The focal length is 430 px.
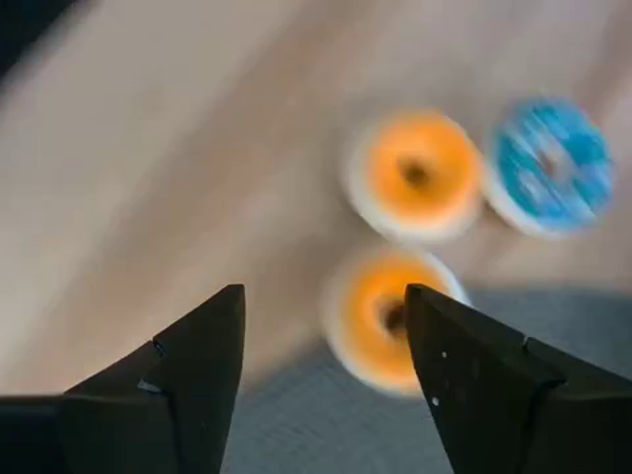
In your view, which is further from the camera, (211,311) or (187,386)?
(211,311)

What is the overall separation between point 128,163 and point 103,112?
22 millimetres

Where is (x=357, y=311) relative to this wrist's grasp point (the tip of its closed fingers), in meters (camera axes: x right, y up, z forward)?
(0.009, -0.006, 0.028)

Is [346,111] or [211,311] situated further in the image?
[346,111]

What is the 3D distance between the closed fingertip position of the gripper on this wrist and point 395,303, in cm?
3.8

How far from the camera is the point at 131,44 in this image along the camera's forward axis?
0.156 m

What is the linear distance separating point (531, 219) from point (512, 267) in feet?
0.076

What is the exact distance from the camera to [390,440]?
0.155m

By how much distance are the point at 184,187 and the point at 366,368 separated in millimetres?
89

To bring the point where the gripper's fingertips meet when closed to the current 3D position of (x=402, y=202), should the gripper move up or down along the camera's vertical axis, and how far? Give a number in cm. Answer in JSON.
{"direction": "up", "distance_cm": 2.9}

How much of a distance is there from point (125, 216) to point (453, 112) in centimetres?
13.0

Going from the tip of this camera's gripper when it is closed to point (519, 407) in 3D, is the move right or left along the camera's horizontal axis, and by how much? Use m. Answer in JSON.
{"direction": "right", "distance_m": 0.027}

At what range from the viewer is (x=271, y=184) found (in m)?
0.158

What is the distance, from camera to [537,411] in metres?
0.063

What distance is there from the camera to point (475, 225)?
0.546 feet

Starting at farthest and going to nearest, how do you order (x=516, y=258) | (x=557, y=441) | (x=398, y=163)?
(x=516, y=258) → (x=398, y=163) → (x=557, y=441)

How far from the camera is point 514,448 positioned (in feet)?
0.224

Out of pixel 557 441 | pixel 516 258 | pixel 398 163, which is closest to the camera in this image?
pixel 557 441

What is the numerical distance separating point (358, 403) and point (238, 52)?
138 mm

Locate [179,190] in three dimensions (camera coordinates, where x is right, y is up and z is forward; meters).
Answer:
(-0.050, 0.017, 0.154)

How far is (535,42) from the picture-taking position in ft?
0.577

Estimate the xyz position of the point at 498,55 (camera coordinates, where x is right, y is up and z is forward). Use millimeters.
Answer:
(72, 72, 173)

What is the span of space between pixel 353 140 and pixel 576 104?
0.302 feet

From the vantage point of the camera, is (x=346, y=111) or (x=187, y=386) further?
(x=346, y=111)

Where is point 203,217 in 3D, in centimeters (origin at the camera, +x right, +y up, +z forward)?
(-4.1, 0.7, 15.4)

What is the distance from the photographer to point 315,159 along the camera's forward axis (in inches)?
6.34

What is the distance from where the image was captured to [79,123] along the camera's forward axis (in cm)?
15.2
